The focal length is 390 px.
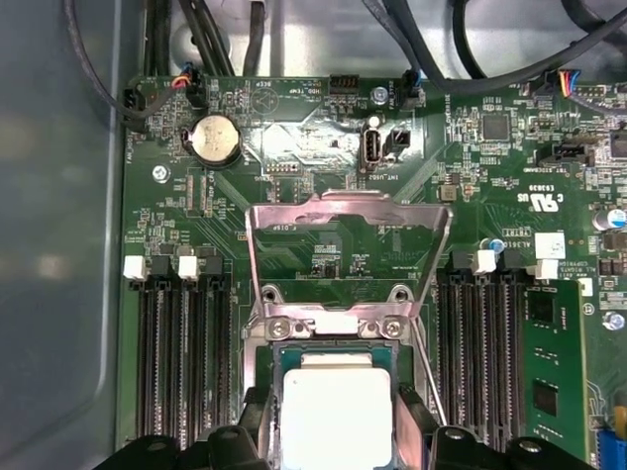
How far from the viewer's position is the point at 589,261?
171 millimetres

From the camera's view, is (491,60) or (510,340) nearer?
(510,340)

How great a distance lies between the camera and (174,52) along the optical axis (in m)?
0.190

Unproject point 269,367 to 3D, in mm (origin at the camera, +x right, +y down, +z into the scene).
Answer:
(-18, 54, 158)

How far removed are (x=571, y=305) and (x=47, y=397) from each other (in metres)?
0.178

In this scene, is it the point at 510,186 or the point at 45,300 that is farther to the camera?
the point at 510,186

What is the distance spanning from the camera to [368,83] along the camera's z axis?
6.89 inches

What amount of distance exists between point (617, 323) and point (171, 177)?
20.2 cm

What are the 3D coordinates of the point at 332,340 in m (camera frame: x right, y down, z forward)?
(0.007, 0.042, 0.156)

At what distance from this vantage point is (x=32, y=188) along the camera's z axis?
11.4 centimetres

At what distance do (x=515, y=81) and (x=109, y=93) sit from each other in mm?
171

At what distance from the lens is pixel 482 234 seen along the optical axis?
0.559 feet

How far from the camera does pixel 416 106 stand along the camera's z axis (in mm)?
175

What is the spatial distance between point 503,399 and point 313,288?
0.091 meters

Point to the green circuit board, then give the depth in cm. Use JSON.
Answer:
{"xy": [462, 166], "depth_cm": 17.3}

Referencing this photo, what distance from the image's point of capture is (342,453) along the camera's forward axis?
149 millimetres

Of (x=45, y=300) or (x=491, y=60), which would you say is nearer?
(x=45, y=300)

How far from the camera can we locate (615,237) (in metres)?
0.169
